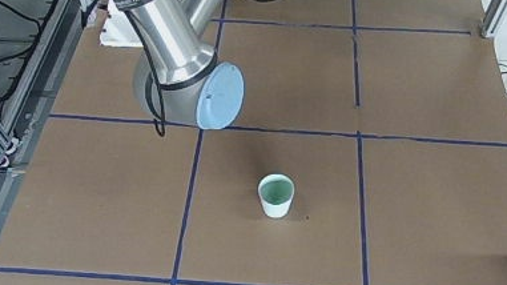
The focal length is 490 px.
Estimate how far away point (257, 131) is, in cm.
124.2
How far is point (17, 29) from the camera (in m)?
2.497
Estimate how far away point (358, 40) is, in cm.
143.8
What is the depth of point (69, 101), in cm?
129.7
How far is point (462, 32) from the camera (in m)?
1.448
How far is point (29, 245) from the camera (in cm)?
106.4
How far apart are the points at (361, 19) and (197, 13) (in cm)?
66.2
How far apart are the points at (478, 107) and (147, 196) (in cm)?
87.6
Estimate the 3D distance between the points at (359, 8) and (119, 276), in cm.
103.5
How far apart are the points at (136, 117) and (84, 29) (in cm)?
38.5
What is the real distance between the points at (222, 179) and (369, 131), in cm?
39.0
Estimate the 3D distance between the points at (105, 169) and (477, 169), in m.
0.890
